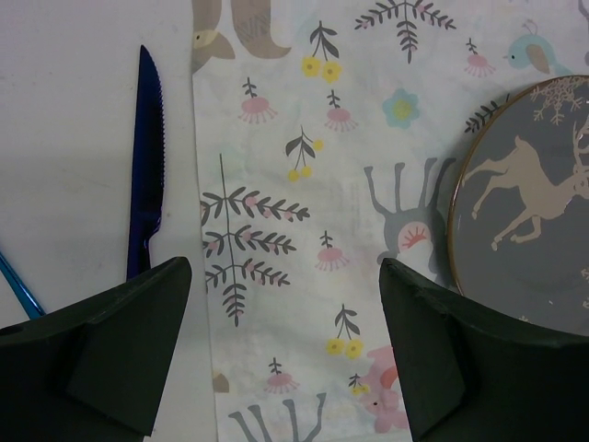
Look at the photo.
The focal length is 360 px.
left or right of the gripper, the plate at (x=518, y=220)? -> right
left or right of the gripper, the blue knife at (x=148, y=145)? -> left
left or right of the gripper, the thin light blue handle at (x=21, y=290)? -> left
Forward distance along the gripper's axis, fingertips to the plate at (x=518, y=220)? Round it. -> 4 in
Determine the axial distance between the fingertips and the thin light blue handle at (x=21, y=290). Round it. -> 1 in
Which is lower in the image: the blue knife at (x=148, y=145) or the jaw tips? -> the jaw tips
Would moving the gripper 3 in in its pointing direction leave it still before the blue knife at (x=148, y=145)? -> yes
